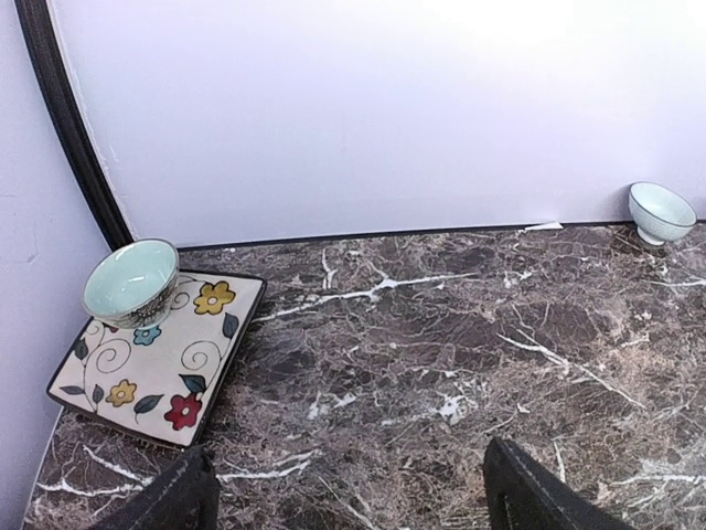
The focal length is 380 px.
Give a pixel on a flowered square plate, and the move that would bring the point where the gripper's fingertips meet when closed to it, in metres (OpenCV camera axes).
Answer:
[154, 359], offset (-0.196, 0.041, 0.257)

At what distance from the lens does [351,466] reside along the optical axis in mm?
267

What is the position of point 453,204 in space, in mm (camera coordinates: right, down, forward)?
(146, -81, 482)

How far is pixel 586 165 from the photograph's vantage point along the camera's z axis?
1.415 feet

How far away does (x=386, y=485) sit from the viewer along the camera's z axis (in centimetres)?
25.2

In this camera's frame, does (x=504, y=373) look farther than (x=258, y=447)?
Yes

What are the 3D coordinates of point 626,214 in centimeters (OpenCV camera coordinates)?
(44.2, -8.1, 47.4)

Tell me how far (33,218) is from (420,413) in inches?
19.01

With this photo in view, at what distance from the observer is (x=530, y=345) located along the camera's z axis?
13.09 inches

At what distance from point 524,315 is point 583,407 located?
118 millimetres

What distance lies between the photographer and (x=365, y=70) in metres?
0.38

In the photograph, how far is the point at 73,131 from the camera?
39.3cm

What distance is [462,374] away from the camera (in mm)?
319

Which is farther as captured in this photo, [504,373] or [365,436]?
[504,373]

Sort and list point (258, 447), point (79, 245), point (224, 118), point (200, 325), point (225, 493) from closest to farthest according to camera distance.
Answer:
point (225, 493) → point (258, 447) → point (200, 325) → point (224, 118) → point (79, 245)

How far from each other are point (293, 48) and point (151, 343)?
1.159ft

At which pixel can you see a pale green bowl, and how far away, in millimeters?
[662, 209], 418 millimeters

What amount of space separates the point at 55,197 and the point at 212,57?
0.901 feet

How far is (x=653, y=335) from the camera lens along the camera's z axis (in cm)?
31.1
